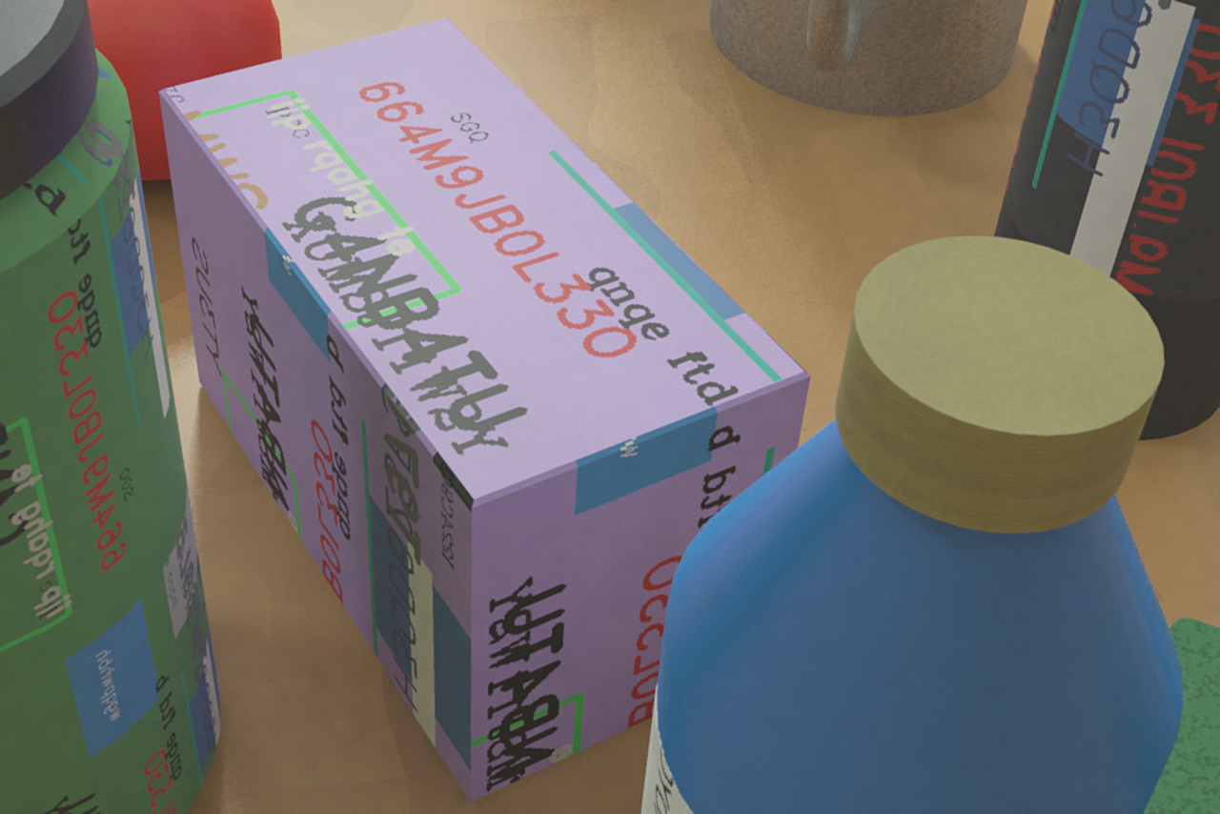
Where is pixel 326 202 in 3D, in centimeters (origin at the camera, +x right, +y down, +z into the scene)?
(-5.0, -3.6, 30.6)

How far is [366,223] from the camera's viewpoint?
0.991 feet

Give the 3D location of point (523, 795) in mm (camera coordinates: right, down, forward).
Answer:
(-15, 69, 307)

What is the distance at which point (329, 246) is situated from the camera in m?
0.297

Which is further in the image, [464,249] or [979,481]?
[464,249]

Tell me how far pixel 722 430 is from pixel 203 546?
0.124m

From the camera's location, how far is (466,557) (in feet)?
0.864

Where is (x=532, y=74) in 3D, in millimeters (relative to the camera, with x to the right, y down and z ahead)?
(-22, -92, 482)

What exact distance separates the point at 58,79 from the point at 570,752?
0.159 m

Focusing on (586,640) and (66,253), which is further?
(586,640)

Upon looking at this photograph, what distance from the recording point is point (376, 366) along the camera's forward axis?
0.275m

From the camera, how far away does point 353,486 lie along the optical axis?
303 mm

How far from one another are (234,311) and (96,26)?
10.0cm

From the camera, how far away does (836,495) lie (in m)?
0.178

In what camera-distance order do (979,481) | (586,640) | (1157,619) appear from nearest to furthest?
(979,481) < (1157,619) < (586,640)

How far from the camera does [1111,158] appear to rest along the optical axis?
0.342 m

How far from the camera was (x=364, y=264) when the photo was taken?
29.3 cm

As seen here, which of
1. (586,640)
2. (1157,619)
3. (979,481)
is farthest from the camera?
(586,640)

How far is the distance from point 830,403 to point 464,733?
13.2 centimetres

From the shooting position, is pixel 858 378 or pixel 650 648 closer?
pixel 858 378

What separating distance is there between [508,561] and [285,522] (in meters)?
0.099

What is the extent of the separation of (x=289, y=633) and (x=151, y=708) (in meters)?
0.063

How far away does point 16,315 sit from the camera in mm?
207
